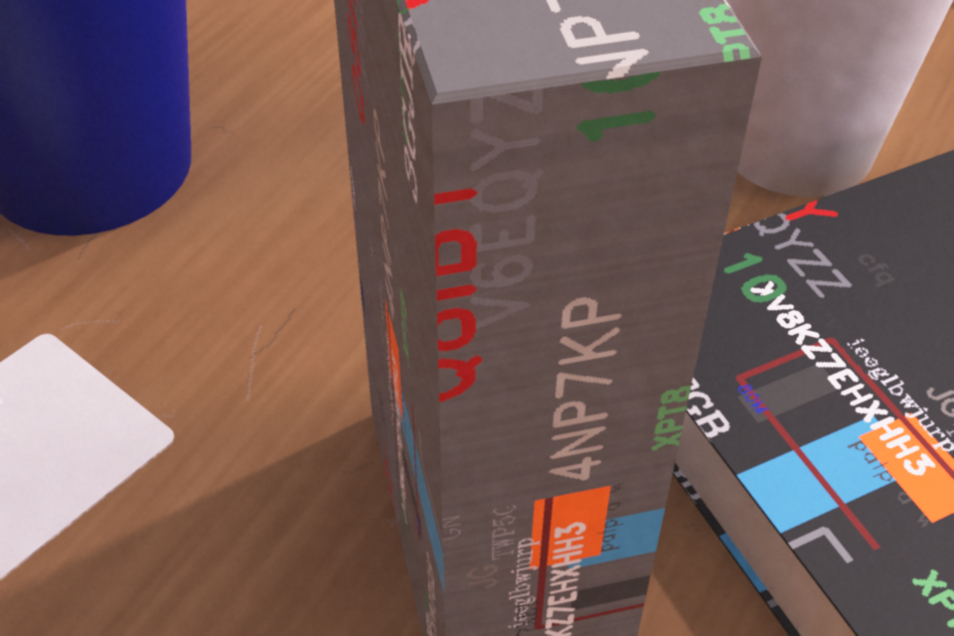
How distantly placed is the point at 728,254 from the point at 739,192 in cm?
6.1

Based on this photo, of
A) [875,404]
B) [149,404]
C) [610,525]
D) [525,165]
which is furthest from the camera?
[149,404]

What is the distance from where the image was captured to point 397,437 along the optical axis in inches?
10.10

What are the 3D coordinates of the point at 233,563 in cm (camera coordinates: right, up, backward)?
(-5.7, -5.7, -29.1)

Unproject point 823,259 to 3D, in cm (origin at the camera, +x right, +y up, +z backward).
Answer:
(8.9, 1.5, -32.2)

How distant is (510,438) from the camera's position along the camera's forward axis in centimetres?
18.6

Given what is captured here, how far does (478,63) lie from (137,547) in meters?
0.192

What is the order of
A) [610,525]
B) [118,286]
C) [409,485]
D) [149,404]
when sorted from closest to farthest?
[610,525], [409,485], [149,404], [118,286]

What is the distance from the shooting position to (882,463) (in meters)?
0.280

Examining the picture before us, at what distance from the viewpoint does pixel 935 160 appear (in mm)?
348

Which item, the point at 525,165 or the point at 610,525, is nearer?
the point at 525,165

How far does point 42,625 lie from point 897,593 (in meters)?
0.186

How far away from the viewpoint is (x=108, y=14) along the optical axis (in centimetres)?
30.7

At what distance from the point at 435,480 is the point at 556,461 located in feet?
0.064

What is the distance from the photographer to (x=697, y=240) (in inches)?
6.42

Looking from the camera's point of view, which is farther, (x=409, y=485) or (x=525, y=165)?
(x=409, y=485)

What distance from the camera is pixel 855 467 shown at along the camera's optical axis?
279mm

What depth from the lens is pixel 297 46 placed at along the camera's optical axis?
425 millimetres

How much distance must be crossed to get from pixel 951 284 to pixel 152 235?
220mm

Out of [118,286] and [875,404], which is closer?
[875,404]

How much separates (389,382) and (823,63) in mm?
159

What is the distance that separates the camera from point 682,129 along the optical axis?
0.485ft

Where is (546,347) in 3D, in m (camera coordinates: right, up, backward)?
(0.009, -0.004, -0.172)
